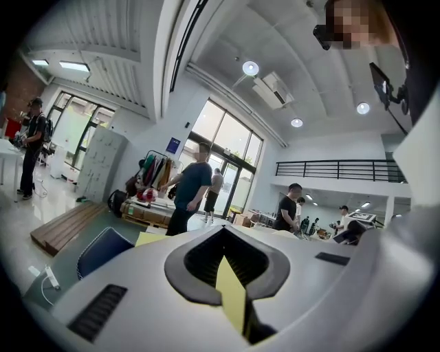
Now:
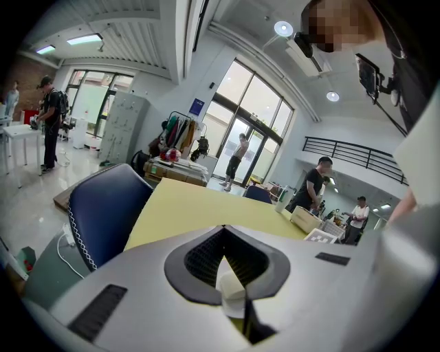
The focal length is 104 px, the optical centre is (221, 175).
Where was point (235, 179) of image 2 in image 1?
[215, 212]
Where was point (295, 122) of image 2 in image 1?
[265, 151]
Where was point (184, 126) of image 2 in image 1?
[161, 165]
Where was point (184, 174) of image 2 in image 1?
[162, 214]
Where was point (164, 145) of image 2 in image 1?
[141, 184]
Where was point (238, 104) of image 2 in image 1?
[212, 141]
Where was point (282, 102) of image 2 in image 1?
[252, 134]
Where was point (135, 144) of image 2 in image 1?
[112, 181]
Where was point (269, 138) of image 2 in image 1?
[243, 169]
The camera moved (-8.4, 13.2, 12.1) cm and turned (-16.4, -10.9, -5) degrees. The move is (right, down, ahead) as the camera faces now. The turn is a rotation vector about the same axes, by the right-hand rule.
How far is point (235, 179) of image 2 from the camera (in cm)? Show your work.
Same point in image 1: (215, 212)
Lens distortion: small
Corrected for the turn = (215, 212) rotated by (16.4, 10.9, 5) degrees = (233, 181)
Disparity in x = 233 - 235 = -2 px, too small to triangulate
Depth ~ 414.7 cm
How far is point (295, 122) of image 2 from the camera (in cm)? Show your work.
Same point in image 1: (265, 151)
Lens distortion: too large to triangulate
Depth ~ 383.7 cm
